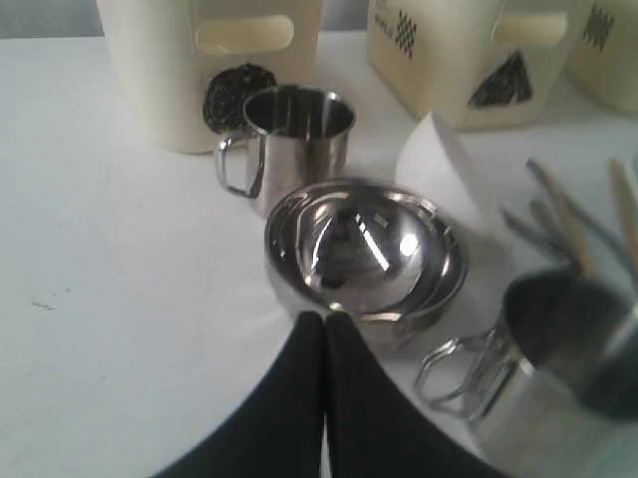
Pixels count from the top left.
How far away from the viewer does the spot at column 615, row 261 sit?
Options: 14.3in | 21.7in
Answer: 14.3in
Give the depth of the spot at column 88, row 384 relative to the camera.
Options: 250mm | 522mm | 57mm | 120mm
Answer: 250mm
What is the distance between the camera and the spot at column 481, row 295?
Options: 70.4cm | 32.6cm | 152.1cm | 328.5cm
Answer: 32.6cm
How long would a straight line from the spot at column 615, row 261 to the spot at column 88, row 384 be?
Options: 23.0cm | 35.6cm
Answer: 35.6cm
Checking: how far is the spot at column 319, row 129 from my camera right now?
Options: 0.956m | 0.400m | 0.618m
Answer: 0.400m
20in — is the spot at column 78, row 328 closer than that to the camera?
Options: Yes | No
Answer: Yes
